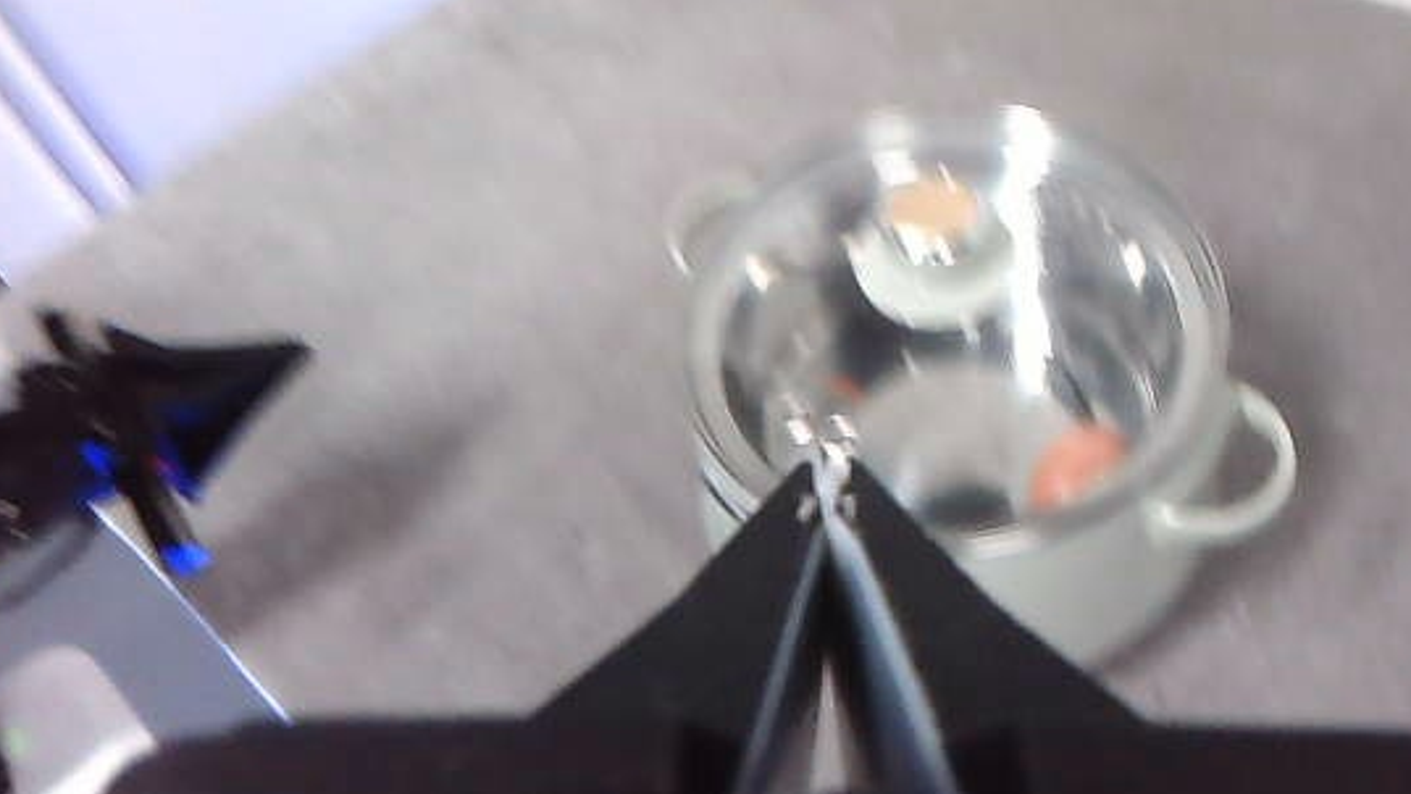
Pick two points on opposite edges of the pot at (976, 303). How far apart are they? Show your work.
Real size ≈ 22.2 cm
Opposite edges: (695, 424), (1226, 356)
Size in pixels = sqrt((1226 - 695)^2 + (424 - 356)^2) = 535 px
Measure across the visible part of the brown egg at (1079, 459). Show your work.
Real size ≈ 4.9 cm
Opposite edges: (1030, 500), (1115, 430)
Size in pixels = sqrt((1115 - 1030)^2 + (500 - 430)^2) = 110 px
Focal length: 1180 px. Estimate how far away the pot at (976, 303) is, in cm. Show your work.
Depth = focal length * real size / size in pixels = 1180 * 22.2 / 535 = 49.0 cm
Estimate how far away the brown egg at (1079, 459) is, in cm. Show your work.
Depth = focal length * real size / size in pixels = 1180 * 4.9 / 110 = 52.6 cm
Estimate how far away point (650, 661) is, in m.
0.086
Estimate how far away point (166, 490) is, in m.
0.514
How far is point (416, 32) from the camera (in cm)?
95.7
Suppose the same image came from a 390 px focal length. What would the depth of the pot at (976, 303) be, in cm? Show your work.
Depth = focal length * real size / size in pixels = 390 * 22.2 / 535 = 16.2 cm
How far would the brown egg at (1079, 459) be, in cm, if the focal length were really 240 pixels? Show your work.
Depth = focal length * real size / size in pixels = 240 * 4.9 / 110 = 10.7 cm
